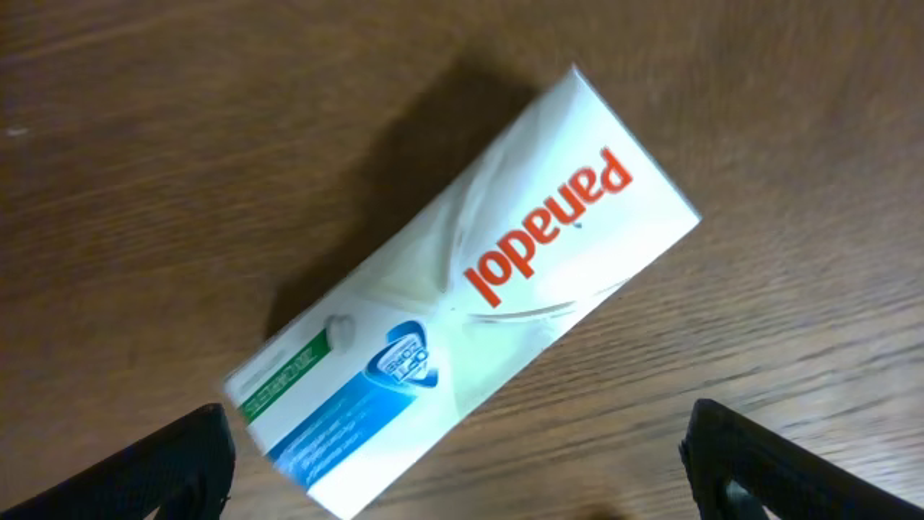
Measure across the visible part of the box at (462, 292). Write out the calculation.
True span ≈ 12.1 cm
Opposite edges: (269, 457), (637, 144)
Apparent span = √((637 − 269)² + (457 − 144)²) = 483 px
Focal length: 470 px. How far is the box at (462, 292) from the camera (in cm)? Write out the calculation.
Depth = focal length × true span ÷ apparent span = 470 × 12.1 ÷ 483 = 11.8 cm
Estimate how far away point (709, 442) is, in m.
0.09
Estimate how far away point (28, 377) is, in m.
0.16
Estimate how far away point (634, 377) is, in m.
0.15
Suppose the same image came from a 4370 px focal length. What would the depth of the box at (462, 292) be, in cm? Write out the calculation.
Depth = focal length × true span ÷ apparent span = 4370 × 12.1 ÷ 483 = 109.5 cm
